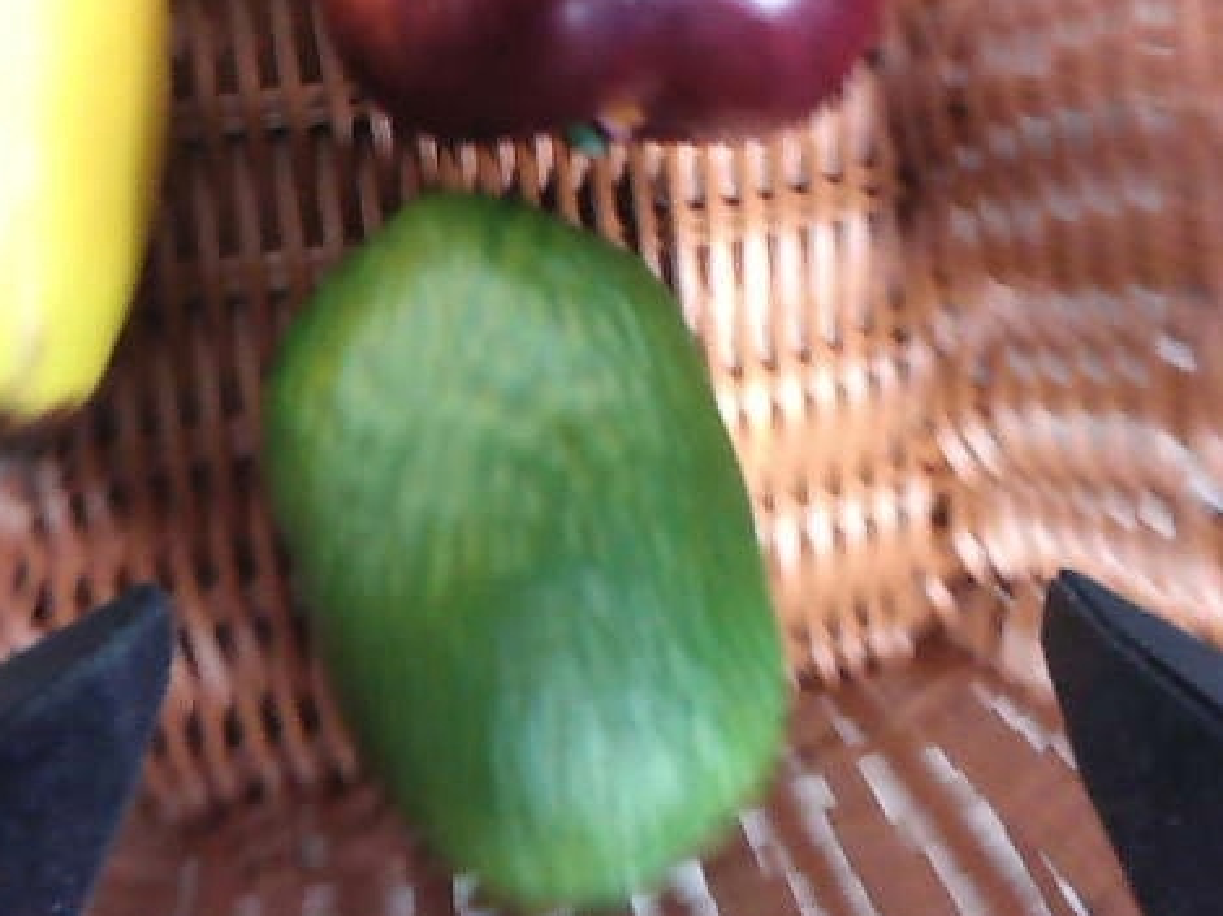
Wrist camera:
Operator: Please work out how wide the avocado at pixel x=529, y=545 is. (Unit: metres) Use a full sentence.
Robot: The avocado at pixel x=529, y=545 is roughly 0.050 meters across.
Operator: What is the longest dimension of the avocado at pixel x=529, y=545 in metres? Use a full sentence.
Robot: Along its longest axis, the avocado at pixel x=529, y=545 measures 0.077 meters.
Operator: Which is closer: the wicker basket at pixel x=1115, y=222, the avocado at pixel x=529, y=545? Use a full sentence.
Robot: Between the wicker basket at pixel x=1115, y=222 and the avocado at pixel x=529, y=545, the one that comes first in depth is the avocado.
